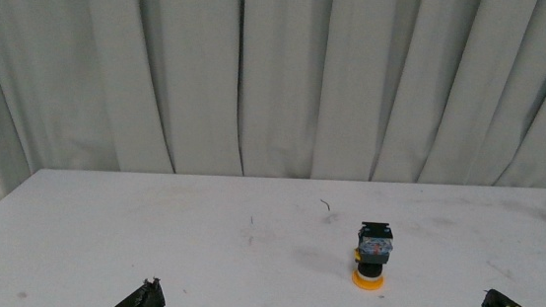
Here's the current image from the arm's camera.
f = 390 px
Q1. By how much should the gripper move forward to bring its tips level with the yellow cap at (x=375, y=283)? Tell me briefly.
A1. 11.0 in from the fingertips.

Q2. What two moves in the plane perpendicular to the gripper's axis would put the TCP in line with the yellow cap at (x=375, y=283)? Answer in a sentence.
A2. Shift 4.1 in right and 9.8 in down.

